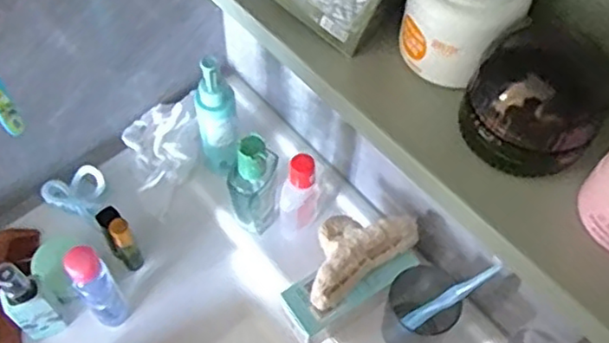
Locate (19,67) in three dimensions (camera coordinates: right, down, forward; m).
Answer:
(-0.248, -0.090, 0.566)

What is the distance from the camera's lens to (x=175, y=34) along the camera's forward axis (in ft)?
2.233

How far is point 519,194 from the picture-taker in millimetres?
360

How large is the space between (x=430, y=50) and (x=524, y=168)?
0.075 m

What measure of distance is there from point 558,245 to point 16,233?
0.534 metres

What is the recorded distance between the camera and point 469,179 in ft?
1.240

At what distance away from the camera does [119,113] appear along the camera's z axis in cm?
70.5

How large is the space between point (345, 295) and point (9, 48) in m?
0.360

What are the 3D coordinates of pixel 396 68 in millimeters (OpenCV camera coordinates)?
(51, -57, 373)

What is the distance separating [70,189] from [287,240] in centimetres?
23.1

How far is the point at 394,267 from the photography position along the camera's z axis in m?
0.613

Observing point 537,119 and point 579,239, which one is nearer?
point 537,119

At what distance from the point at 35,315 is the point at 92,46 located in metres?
0.251

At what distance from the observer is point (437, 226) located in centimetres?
62.8

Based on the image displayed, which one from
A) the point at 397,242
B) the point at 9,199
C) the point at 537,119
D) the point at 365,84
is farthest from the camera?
the point at 9,199

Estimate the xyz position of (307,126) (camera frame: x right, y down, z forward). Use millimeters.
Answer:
(3, -48, 713)

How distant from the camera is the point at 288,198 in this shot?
623mm

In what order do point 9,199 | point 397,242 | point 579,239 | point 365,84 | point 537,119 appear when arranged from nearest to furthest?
1. point 537,119
2. point 579,239
3. point 365,84
4. point 397,242
5. point 9,199

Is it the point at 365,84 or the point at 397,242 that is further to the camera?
the point at 397,242

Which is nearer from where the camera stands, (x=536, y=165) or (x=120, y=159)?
(x=536, y=165)

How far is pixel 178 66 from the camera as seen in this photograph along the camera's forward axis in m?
0.715

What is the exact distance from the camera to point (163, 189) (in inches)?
27.34

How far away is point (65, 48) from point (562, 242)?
0.447 meters
